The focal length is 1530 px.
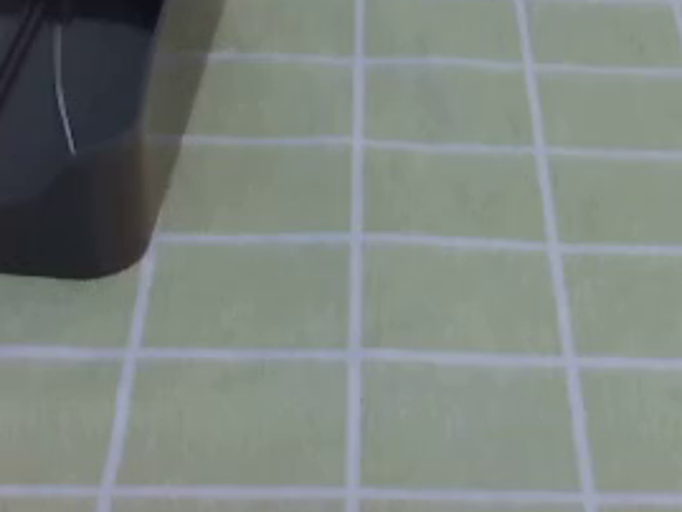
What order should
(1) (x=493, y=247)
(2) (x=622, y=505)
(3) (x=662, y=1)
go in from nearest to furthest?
(2) (x=622, y=505) < (1) (x=493, y=247) < (3) (x=662, y=1)

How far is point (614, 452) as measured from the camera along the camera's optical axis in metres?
0.331

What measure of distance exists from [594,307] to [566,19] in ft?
0.409

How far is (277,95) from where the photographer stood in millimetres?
423

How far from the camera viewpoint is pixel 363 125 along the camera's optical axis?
414 mm

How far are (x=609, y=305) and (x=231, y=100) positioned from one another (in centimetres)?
12.1

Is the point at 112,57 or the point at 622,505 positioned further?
the point at 112,57

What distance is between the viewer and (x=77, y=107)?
0.421m

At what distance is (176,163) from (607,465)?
0.461ft

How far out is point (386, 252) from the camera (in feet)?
1.235

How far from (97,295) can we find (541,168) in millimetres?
121

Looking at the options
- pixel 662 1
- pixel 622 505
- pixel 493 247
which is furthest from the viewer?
pixel 662 1

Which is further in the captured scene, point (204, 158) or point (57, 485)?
point (204, 158)

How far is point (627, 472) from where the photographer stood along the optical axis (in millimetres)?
327

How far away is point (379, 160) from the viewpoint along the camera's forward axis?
403 mm

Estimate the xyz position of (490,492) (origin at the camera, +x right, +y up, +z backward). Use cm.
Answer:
(3.1, -5.0, -32.2)

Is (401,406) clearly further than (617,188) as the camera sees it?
No

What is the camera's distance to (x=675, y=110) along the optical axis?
16.75 inches

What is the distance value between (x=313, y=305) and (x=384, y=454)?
0.158ft

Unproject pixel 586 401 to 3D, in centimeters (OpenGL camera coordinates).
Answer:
(5.5, -3.3, -34.2)

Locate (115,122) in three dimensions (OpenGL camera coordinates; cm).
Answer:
(-6.0, 3.6, -41.7)

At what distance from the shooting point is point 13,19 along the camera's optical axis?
17.71 inches
